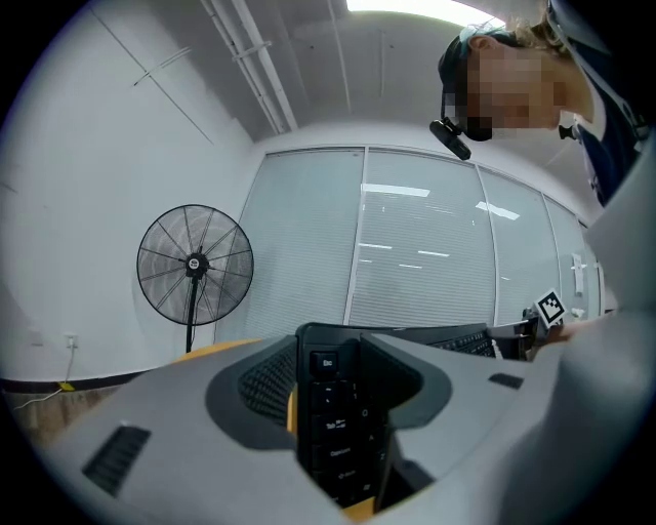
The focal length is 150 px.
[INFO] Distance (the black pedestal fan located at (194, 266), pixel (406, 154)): 1840 millimetres
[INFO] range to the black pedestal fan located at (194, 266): 775 millimetres
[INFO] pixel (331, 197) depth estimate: 1149 millimetres
